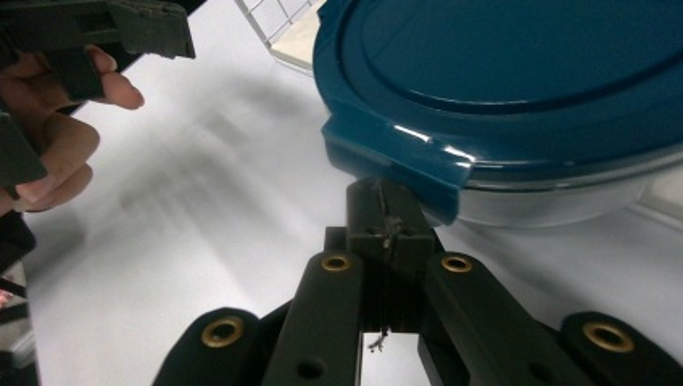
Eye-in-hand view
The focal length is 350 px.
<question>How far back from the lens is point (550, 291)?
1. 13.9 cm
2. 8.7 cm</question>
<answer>1. 13.9 cm</answer>
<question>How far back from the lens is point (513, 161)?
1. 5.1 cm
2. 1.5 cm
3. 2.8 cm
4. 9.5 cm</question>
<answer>4. 9.5 cm</answer>
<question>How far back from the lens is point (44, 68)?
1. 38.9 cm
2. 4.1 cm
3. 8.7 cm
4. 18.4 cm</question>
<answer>4. 18.4 cm</answer>
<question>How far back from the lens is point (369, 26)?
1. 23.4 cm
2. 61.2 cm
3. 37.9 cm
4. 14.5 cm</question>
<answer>4. 14.5 cm</answer>
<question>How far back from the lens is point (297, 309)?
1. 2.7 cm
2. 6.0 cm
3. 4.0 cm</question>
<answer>2. 6.0 cm</answer>
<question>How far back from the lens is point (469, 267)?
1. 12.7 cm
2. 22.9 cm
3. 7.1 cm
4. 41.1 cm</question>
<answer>3. 7.1 cm</answer>
